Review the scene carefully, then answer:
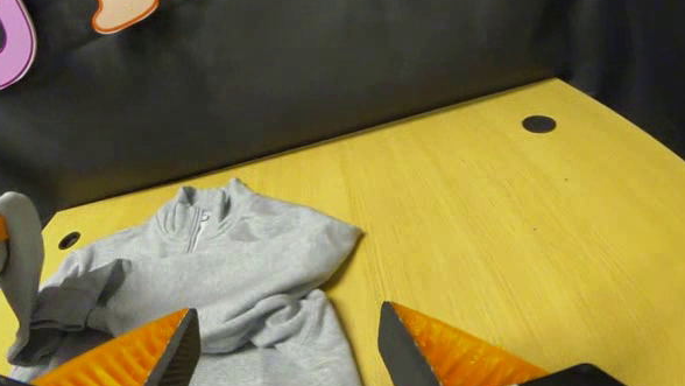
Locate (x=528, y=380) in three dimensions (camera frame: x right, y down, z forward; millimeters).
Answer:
(54, 60, 82)

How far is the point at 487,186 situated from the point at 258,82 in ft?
1.176

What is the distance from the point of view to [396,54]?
52.0 cm

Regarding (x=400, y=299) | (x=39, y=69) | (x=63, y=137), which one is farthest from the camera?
(x=63, y=137)

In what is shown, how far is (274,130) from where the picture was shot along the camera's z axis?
0.569 metres

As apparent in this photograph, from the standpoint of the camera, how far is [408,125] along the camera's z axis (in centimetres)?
57.8

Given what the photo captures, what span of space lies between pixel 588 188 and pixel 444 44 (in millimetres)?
322

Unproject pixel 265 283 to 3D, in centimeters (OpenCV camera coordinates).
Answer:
(-6.3, 8.8, 30.2)

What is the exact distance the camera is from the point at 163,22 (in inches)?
17.15

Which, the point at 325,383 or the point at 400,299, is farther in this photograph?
the point at 400,299

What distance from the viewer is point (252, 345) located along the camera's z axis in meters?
0.300

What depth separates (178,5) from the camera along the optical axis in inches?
16.71

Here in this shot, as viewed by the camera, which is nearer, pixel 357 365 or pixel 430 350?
pixel 430 350

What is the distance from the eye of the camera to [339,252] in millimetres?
364

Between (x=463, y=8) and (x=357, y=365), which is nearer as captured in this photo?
(x=357, y=365)

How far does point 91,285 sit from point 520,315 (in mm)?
438

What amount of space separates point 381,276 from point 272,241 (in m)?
0.117

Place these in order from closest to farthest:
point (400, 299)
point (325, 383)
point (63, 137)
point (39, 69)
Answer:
point (325, 383), point (400, 299), point (39, 69), point (63, 137)

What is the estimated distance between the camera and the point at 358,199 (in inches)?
18.03

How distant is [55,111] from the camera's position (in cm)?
47.9

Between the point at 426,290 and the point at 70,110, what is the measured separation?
60.8 centimetres

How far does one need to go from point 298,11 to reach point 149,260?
0.422 metres

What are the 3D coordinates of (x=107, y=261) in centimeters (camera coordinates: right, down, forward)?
(-29.9, 11.0, 40.9)
